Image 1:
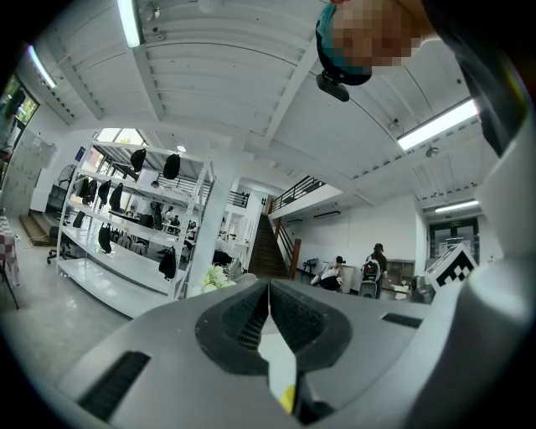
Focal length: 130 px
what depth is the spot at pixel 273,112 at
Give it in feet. About 4.9 ft.
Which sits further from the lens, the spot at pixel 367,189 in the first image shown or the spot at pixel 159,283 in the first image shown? The spot at pixel 367,189 in the first image shown.
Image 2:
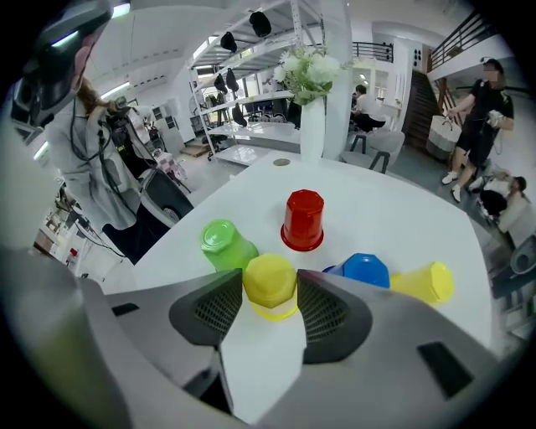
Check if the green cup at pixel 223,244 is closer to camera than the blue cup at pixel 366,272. No.
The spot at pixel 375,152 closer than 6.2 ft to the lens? Yes.
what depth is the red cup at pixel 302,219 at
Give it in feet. About 0.5 ft.
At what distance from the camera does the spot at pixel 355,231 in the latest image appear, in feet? About 0.7 ft.
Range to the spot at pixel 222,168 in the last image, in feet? About 7.5 ft.
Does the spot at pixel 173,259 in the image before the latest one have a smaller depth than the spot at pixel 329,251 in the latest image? No.
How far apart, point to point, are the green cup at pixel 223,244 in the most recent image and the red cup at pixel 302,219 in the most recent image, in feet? About 0.3 ft.
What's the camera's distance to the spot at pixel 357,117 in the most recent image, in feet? About 6.4 ft.
